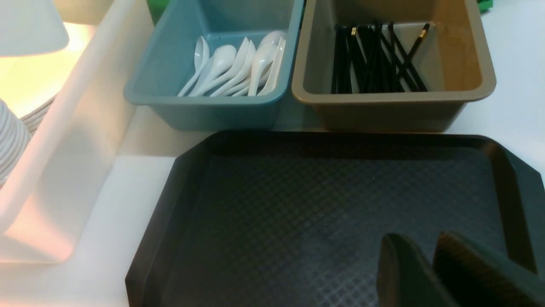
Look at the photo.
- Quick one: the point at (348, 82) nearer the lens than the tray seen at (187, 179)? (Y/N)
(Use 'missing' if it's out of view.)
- N
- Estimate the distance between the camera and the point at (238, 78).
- 60.9 centimetres
